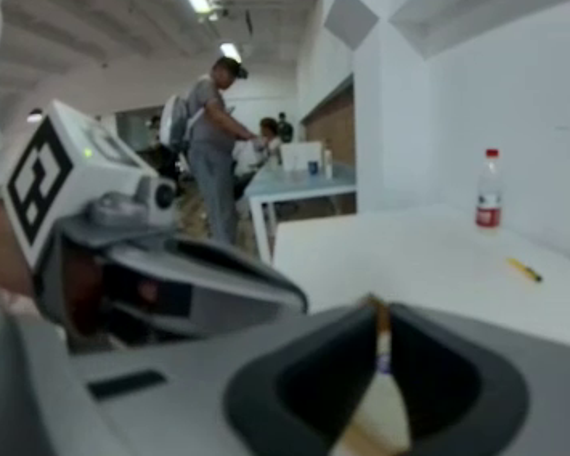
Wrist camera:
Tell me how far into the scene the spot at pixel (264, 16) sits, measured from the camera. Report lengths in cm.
315.0 centimetres.

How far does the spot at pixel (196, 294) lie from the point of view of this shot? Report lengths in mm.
Somewhere near 122 millimetres.

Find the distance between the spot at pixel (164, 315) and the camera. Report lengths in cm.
Maybe 11.9 centimetres.

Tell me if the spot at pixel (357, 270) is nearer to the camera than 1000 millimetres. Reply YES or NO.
YES

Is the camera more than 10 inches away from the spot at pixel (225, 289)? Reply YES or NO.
NO

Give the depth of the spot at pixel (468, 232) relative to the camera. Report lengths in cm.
The depth is 50.7 centimetres.

